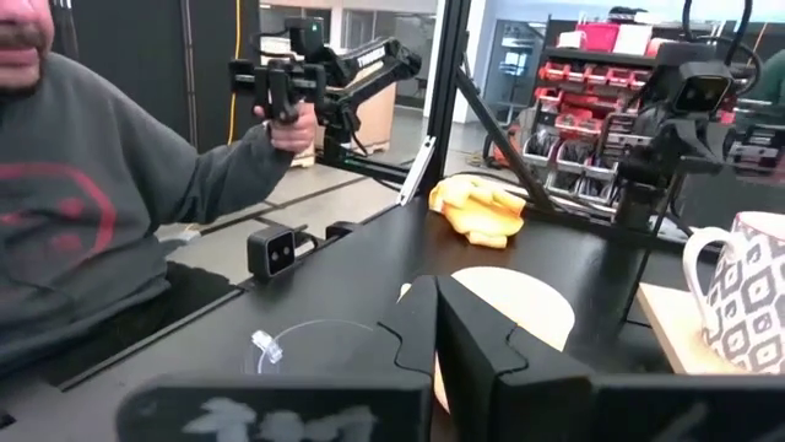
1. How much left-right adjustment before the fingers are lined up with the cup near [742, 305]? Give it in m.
right by 0.244
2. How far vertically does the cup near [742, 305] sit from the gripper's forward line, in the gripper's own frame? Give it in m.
down by 0.102
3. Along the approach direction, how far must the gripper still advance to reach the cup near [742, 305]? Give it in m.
0.153
